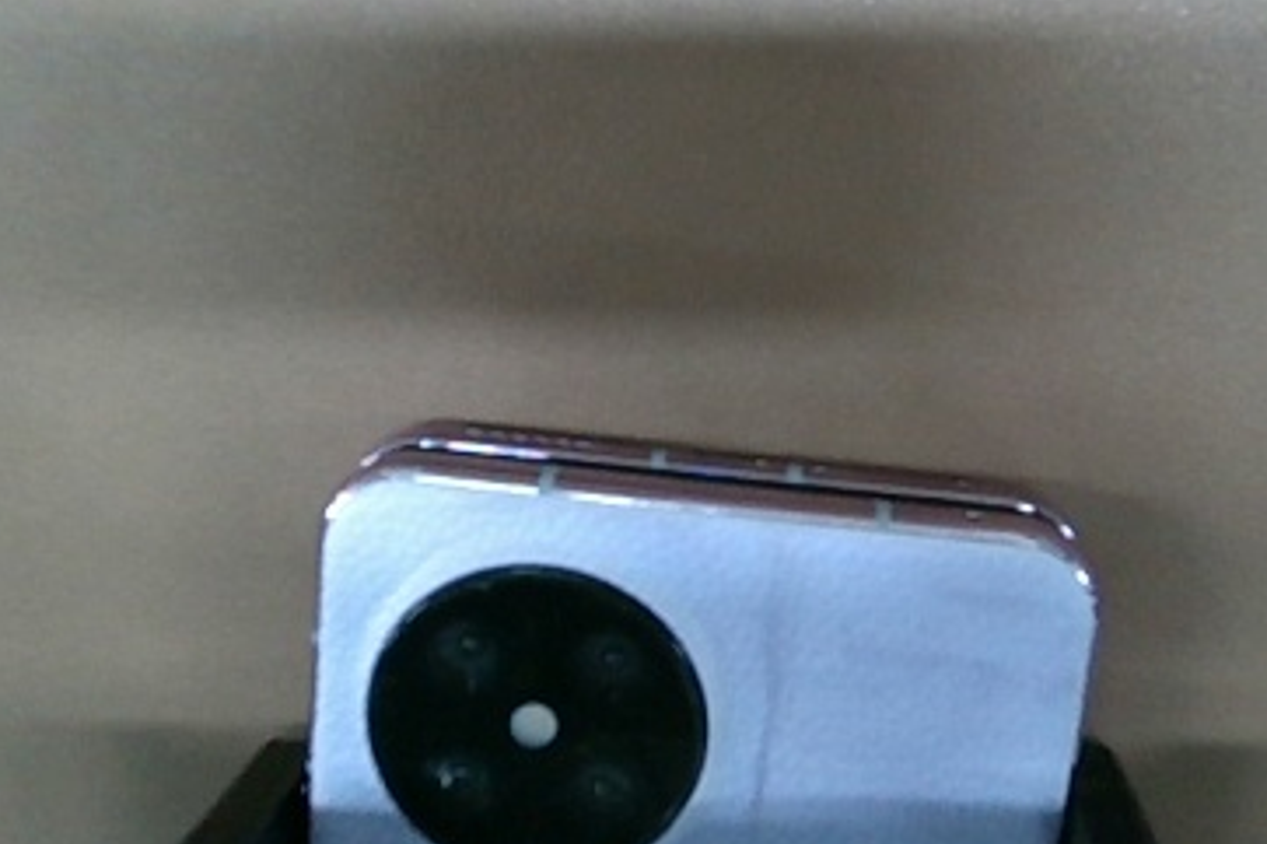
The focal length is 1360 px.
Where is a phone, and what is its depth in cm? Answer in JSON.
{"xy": [698, 740], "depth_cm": 12.8}
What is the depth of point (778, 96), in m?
0.131
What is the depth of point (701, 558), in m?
0.126
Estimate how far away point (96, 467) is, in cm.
14.0
